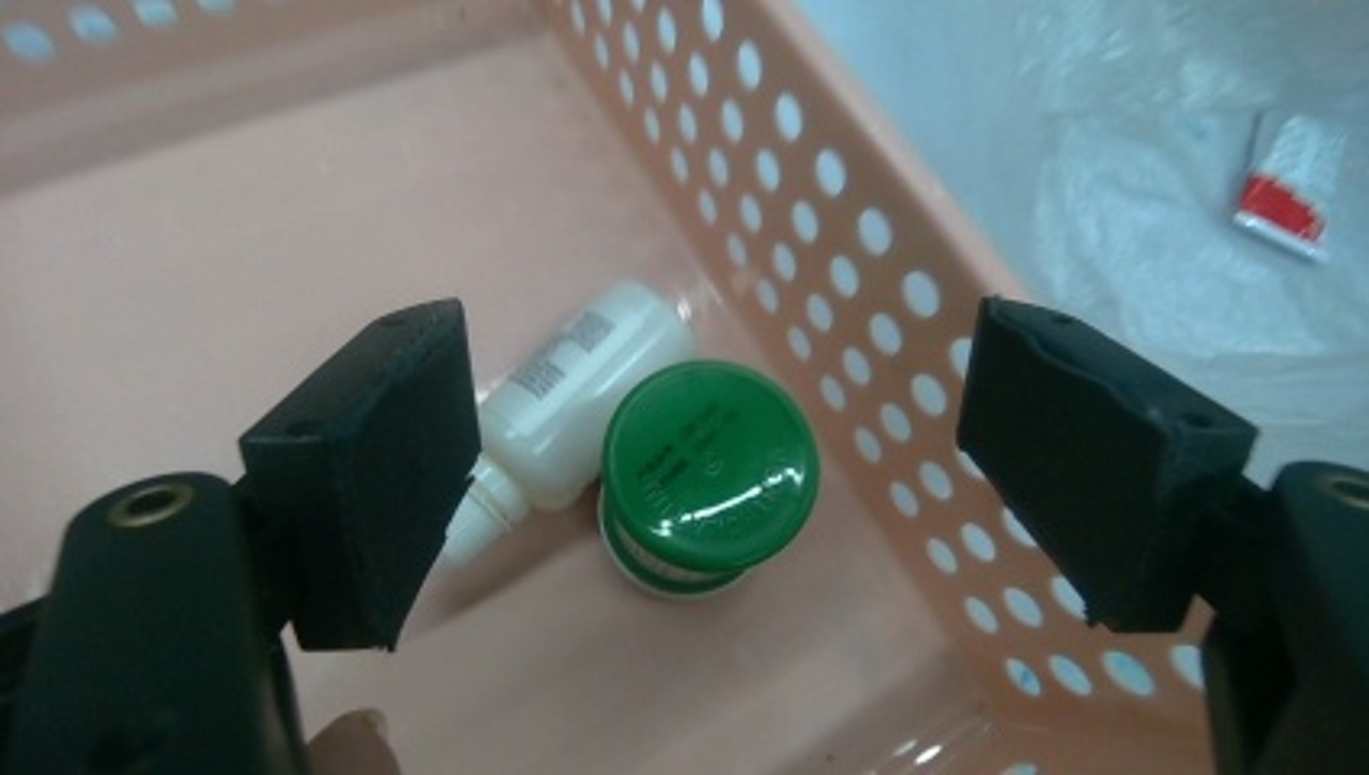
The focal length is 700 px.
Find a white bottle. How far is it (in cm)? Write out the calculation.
Pixel: (569, 392)
Endpoints: (499, 381), (595, 477)
Apparent span = √((595 - 499)² + (477 - 381)²) = 136 px
Actual span ≈ 3.1 cm
Distance from the camera = focal length · actual span / apparent span = 700 · 3.1 / 136 = 16.0 cm
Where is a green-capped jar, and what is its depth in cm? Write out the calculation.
Pixel: (705, 479)
Endpoints: (602, 471), (817, 486)
Apparent span = √((817 - 602)² + (486 - 471)²) = 216 px
Actual span ≈ 3.9 cm
Distance from the camera = focal length · actual span / apparent span = 700 · 3.9 / 216 = 12.6 cm
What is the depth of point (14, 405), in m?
0.169
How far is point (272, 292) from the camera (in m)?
0.188
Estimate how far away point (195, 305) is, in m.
0.184
